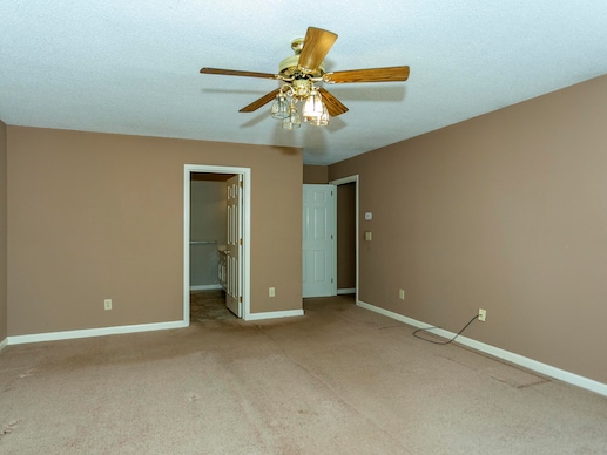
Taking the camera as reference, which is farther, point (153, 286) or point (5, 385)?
point (153, 286)

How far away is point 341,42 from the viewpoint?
2.26 meters

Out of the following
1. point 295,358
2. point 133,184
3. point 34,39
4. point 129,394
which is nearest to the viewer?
point 34,39

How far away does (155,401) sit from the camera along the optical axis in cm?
255

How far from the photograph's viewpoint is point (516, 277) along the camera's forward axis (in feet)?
11.4

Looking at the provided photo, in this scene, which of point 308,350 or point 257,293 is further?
point 257,293

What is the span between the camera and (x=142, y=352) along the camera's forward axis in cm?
356

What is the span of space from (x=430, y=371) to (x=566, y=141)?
2.16 m

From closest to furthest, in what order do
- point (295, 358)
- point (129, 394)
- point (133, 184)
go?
point (129, 394)
point (295, 358)
point (133, 184)

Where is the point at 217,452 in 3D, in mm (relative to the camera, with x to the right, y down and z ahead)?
(-476, 1242, 2000)

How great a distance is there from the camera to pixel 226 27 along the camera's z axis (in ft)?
6.75

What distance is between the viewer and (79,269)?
13.3 ft

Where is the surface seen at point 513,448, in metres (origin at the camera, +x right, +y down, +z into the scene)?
(1.16, 1.23, 2.13)

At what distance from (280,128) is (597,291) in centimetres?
319

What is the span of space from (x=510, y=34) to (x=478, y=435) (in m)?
2.35

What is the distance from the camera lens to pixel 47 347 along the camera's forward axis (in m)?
3.64

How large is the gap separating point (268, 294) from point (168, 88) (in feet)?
9.73

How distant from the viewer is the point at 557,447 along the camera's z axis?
2.16 meters

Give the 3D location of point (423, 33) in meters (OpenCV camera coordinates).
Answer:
(0.68, -1.12, 2.20)

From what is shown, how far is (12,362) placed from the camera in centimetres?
320

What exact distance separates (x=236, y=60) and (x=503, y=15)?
1.55m

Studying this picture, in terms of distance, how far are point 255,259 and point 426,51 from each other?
10.7 feet
